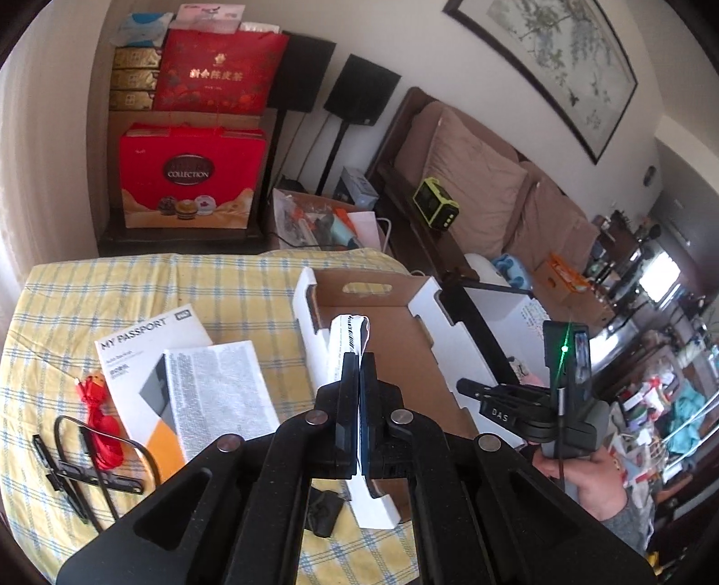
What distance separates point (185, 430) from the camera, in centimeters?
14.6
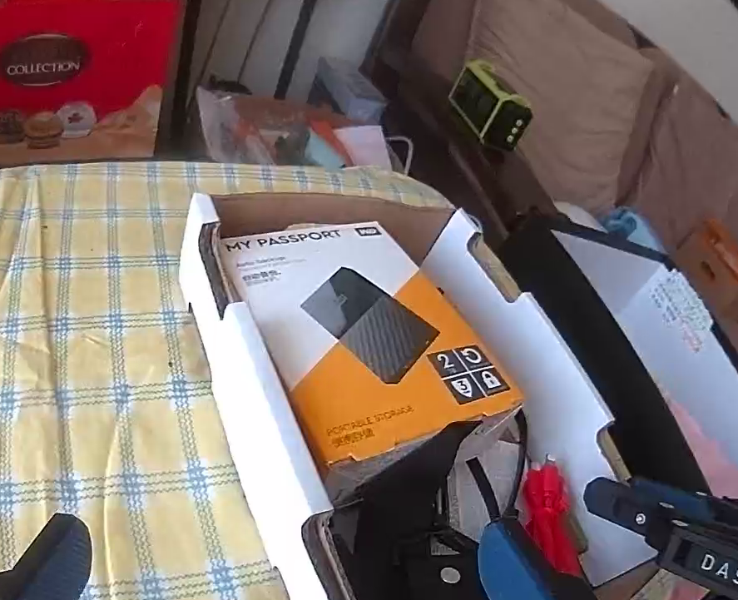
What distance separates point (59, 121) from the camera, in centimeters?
55.2
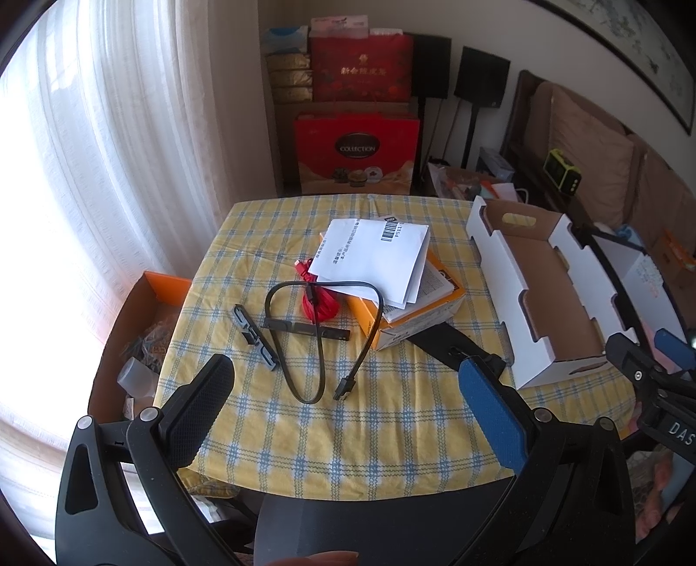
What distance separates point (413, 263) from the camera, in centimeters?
21.7
